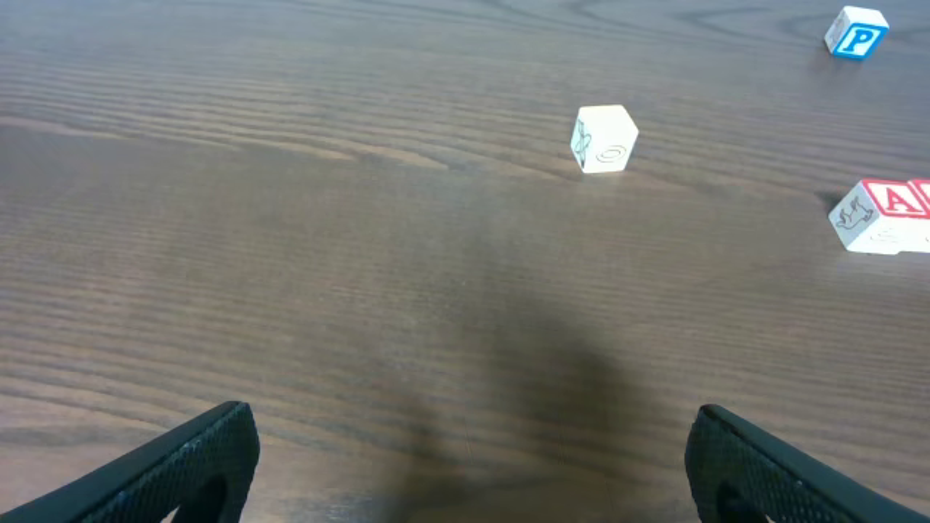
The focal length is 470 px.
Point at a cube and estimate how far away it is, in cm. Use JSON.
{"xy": [882, 215], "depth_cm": 25.3}
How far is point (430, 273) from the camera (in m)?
0.254
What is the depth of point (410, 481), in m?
0.191
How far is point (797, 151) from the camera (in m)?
0.330
